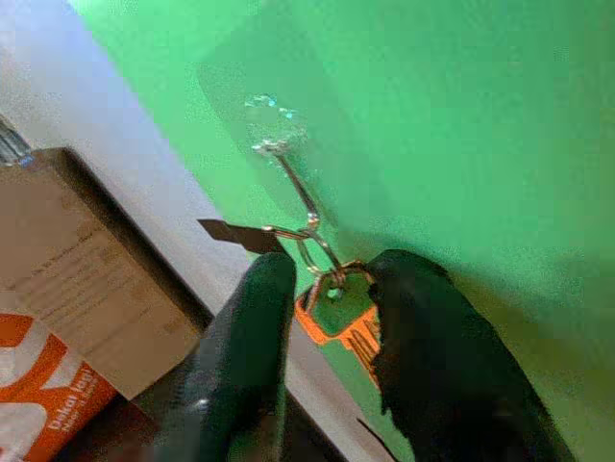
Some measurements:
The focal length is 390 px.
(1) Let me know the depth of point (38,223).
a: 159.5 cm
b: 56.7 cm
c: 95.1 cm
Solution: b
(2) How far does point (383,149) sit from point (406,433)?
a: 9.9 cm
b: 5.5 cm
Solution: b
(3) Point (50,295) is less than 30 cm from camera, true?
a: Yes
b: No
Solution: b
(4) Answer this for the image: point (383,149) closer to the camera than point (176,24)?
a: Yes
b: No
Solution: a
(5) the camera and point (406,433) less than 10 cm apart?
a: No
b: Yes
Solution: b
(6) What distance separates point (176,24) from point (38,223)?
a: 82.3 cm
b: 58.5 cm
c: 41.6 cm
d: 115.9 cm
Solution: b
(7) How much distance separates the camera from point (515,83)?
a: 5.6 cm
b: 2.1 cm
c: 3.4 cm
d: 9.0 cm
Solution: a
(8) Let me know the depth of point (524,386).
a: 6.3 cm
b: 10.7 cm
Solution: a
